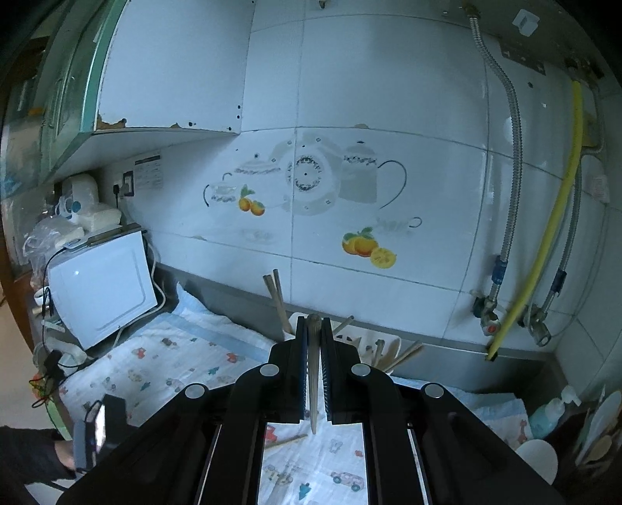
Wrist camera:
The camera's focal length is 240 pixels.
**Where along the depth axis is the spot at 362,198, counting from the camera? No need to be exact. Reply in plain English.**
38 cm, roughly.

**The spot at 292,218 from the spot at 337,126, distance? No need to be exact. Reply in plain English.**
~19 cm

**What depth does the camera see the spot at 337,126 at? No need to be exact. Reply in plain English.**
35 cm, roughly.

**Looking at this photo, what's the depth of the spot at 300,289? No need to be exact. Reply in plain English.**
About 49 cm.

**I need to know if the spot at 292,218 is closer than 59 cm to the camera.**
Yep.

